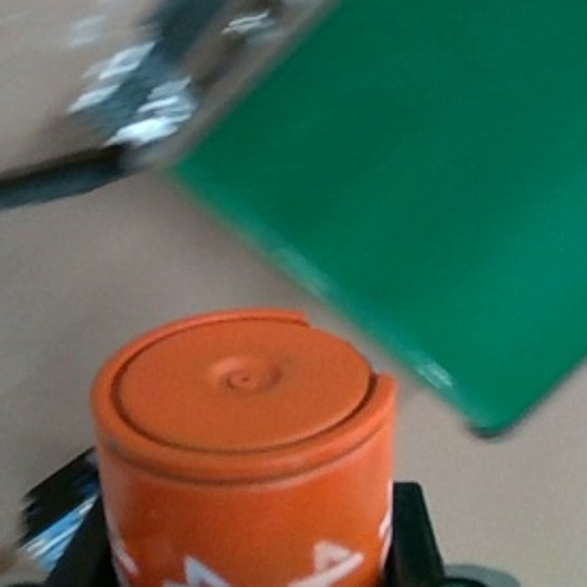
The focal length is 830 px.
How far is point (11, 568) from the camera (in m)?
0.334
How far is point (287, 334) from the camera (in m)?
0.133
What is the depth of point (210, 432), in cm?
11.0
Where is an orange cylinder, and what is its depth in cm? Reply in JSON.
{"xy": [244, 423], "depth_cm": 11.1}
